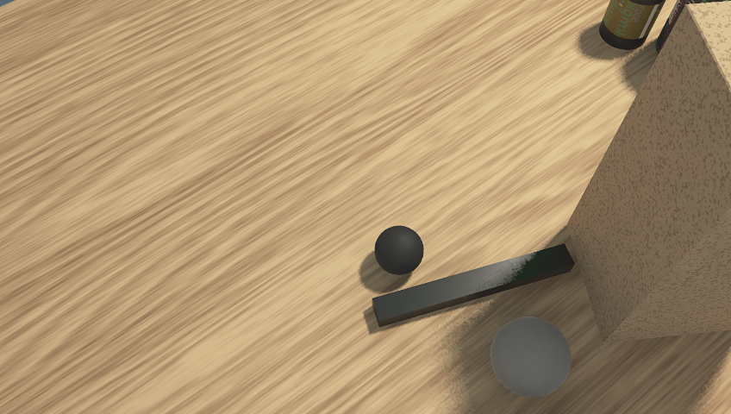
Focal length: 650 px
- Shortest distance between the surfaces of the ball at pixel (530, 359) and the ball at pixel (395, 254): 0.081 m
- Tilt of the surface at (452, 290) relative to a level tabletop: 0 degrees
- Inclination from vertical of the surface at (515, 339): 55 degrees
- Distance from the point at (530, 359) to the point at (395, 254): 0.127 m
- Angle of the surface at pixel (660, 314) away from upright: 0 degrees
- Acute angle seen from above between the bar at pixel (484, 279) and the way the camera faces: 73 degrees
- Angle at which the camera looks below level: 59 degrees
